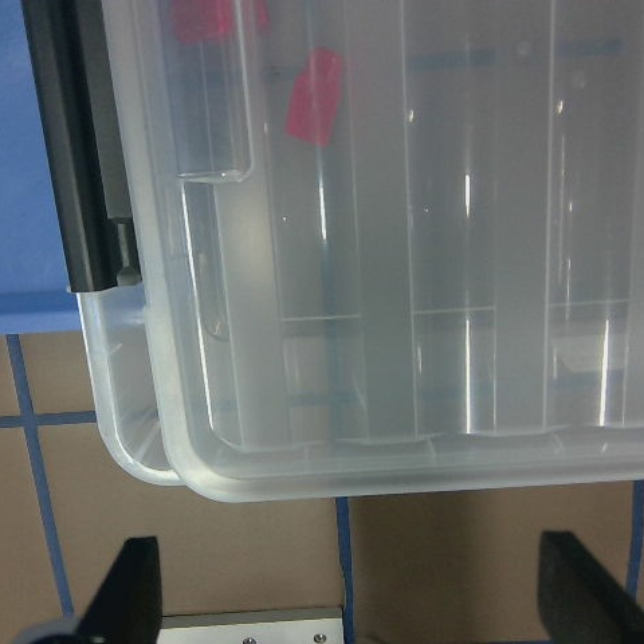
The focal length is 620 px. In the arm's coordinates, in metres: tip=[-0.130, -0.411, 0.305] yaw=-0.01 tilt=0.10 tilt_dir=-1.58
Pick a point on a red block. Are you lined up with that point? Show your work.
Red block: at (315, 98)
Spot straight below the gripper: (316, 314)
Error right in the image ≈ -0.002 m
Error up in the image ≈ 0.129 m
Image right, in the arm's axes = (cos(yaw), sin(yaw)) = (cos(-0.01), sin(-0.01)) = (1.000, -0.010)
Image up, in the arm's axes = (-sin(yaw), cos(yaw)) = (0.010, 1.000)
Move = error right * image right + error up * image up = -0.002 * (1.000, -0.010) + 0.129 * (0.010, 1.000) = (-0.001, 0.129) m
Target = tip + move = (-0.130, -0.411) + (-0.001, 0.129) = (-0.131, -0.282) m
Length of the move = sqrt((-0.001)^2 + 0.129^2) = 0.129 m
Lined up (within 0.02 m)? 0.129 >= 0.02, so no
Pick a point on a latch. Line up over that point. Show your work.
Latch: at (79, 149)
Spot straight below the gripper: (316, 314)
Error right in the image ≈ -0.102 m
Error up in the image ≈ 0.109 m
Image right, in the arm's axes = (cos(yaw), sin(yaw)) = (cos(-0.01), sin(-0.01)) = (1.000, -0.010)
Image up, in the arm's axes = (-sin(yaw), cos(yaw)) = (0.010, 1.000)
Move = error right * image right + error up * image up = -0.102 * (1.000, -0.010) + 0.109 * (0.010, 1.000) = (-0.101, 0.110) m
Target = tip + move = (-0.130, -0.411) + (-0.101, 0.110) = (-0.231, -0.301) m
Length of the move = sqrt((-0.101)^2 + 0.110^2) = 0.149 m
Already lined up (within 0.02 m)? 0.149 >= 0.02, so no
